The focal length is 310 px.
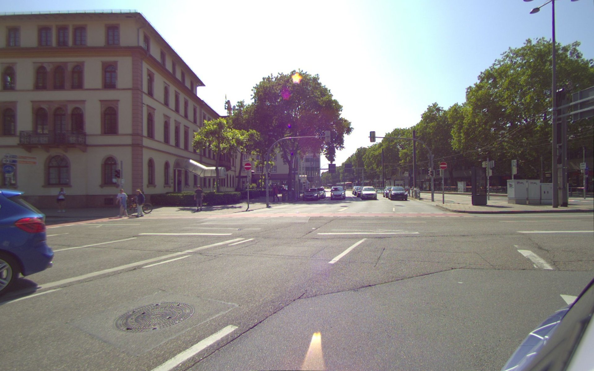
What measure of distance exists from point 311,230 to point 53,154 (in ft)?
85.9

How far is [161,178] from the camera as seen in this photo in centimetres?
3038

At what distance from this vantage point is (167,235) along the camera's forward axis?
1007 cm

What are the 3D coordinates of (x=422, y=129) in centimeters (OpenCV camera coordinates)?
(3067, -1211, 7283)

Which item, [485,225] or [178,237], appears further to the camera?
[485,225]

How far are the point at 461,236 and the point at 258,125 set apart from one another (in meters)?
40.1

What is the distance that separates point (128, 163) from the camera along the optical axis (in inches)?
1020

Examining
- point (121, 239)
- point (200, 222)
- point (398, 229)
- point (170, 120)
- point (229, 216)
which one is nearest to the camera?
point (121, 239)

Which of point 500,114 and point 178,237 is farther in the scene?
point 500,114

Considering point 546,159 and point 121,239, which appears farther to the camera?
point 546,159

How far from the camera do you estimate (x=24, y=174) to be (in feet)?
85.5

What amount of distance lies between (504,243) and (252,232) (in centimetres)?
703

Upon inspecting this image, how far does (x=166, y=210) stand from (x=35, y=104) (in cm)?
1564

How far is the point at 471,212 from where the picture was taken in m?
17.0

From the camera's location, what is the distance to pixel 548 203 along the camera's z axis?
21189mm

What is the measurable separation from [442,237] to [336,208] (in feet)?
42.7

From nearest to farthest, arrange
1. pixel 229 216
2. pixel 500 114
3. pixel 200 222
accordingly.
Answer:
pixel 200 222 → pixel 229 216 → pixel 500 114

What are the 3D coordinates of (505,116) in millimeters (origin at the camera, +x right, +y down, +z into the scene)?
(30948, -9221, 44641)

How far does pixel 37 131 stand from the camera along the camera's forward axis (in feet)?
87.0

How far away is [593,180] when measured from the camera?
4797 centimetres

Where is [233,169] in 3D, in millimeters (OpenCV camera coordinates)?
(-12284, -2435, 63236)

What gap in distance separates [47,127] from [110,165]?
20.0 ft

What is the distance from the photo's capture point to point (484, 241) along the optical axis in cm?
773
